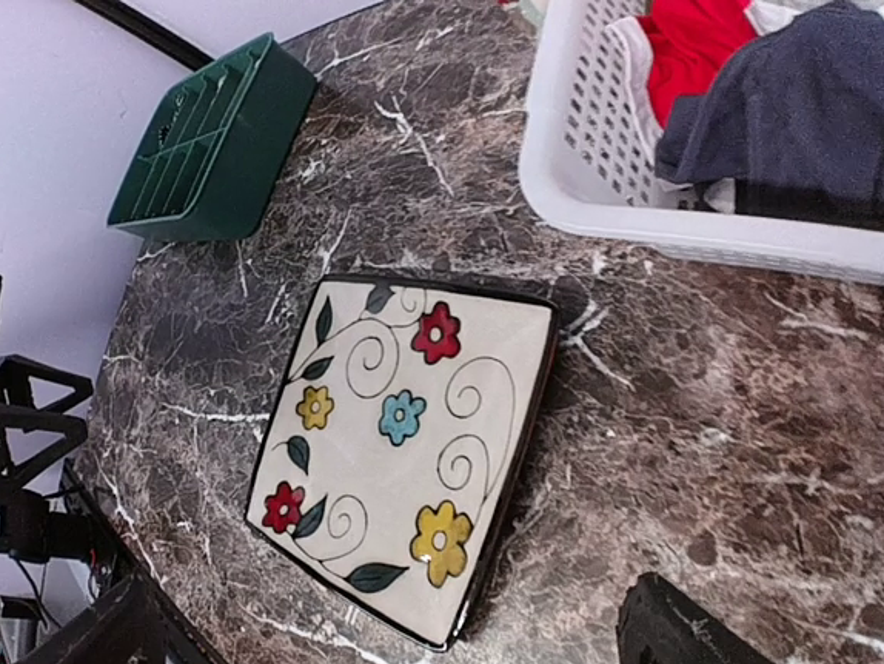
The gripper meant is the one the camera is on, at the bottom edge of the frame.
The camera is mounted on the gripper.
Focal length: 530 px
Before grasping the white basket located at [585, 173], should you move the gripper right? Answer yes or no.
=> Yes.
What distance is the navy cloth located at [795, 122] from the robot's fingertips? Tell me briefly.
=> My estimate: 25.6 cm.
Give the up/down error between the gripper's forward axis and the white basket, measured in the wrist camera view. Tell me briefly.
=> 7.4 cm up in the tool frame.
